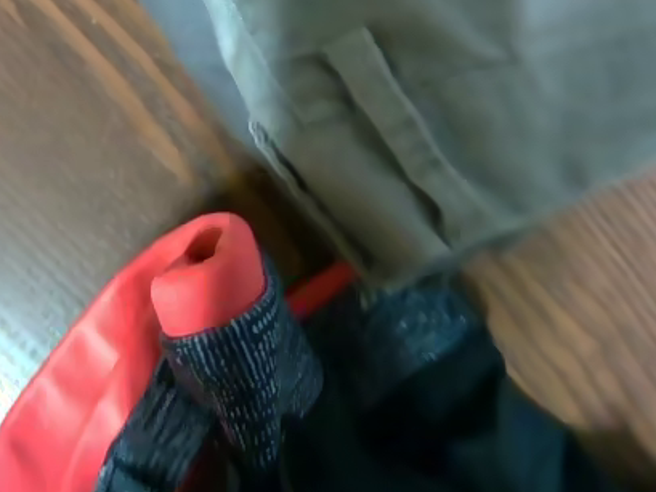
> Is the khaki trousers seen at (465, 98) further away from the camera than the spot at pixel (491, 374)? (Y/N)
N.
> Is the spot at pixel (252, 48) further away from the camera than the spot at pixel (464, 444)? (Y/N)
N.
> Is the spot at pixel (632, 159) further away from the camera than the spot at pixel (387, 387)? (Y/N)
N.
> Is the spot at pixel (478, 220) further away from the camera than the spot at pixel (581, 2)? (Y/N)
N.
> how far is the spot at pixel (491, 374) from the spot at pixel (387, 387) in real life
A rough figure will do.
4 cm.
> Next, the distance between the khaki trousers seen at (465, 98) and the spot at pixel (478, 220). A rough figure will do.
3 cm.
